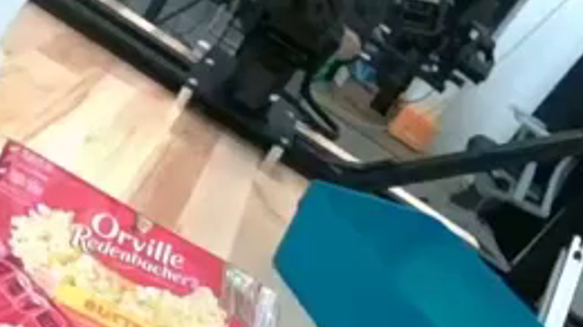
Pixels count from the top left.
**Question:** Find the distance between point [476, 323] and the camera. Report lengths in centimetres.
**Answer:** Approx. 60.7 centimetres.

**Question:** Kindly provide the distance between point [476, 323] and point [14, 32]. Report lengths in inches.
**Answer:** Approx. 18.6 inches.

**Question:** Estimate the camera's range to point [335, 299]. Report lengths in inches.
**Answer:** Approx. 19.9 inches.

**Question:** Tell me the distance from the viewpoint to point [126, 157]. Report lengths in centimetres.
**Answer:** Approx. 56.0 centimetres.

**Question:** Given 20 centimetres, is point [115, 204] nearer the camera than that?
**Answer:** No.

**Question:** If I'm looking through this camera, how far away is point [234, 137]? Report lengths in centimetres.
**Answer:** Approx. 76.0 centimetres.

